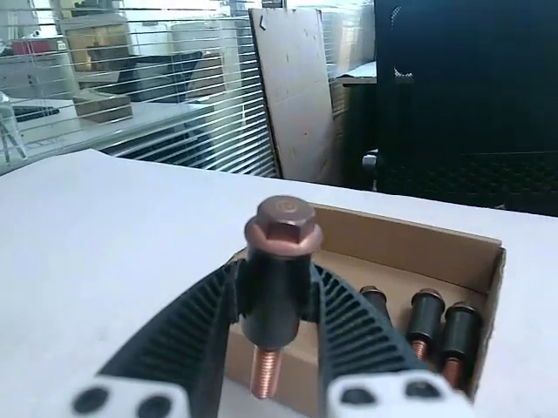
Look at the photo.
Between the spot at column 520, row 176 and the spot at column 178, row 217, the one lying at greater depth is the spot at column 520, row 176.
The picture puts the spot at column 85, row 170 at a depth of 63.9 cm.
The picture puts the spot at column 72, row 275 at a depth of 35.0 cm.
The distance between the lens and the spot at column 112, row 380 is 7.6 cm.
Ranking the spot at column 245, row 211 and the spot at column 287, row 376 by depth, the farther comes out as the spot at column 245, row 211.
